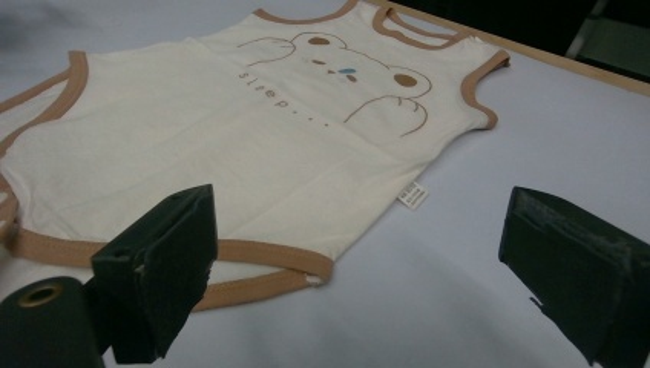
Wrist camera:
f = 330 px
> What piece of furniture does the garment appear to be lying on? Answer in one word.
Table
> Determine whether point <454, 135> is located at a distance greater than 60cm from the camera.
no
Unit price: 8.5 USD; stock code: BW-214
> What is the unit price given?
The unit price is 8.5 USD.
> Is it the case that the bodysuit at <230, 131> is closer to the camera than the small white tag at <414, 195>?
no
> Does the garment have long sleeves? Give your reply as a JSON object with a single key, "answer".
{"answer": "no"}
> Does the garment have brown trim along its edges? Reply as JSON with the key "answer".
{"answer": "yes"}
